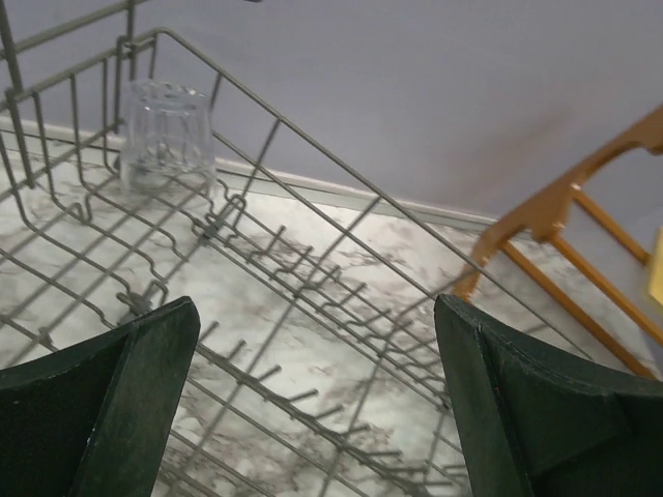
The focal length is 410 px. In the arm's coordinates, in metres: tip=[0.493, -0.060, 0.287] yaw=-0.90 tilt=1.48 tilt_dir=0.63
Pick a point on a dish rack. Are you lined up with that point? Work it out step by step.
Dish rack: at (90, 261)
Where the gripper would land if lowered straight down: (188, 430)
Error right in the image ≈ -0.114 m
Error up in the image ≈ 0.130 m
Image right, in the arm's axes = (cos(yaw), sin(yaw)) = (cos(-0.90), sin(-0.90)) = (0.622, -0.783)
Image up, in the arm's axes = (-sin(yaw), cos(yaw)) = (0.783, 0.622)
Move = error right · image right + error up · image up = -0.114 · (0.622, -0.783) + 0.130 · (0.783, 0.622) = (0.031, 0.170) m
Goal = tip + move = (0.493, -0.060) + (0.031, 0.170) = (0.524, 0.110) m
Distance to move = √(0.031² + 0.170²) = 0.173 m
Lined up (within 0.02 m)? 0.173 ≥ 0.02, so no
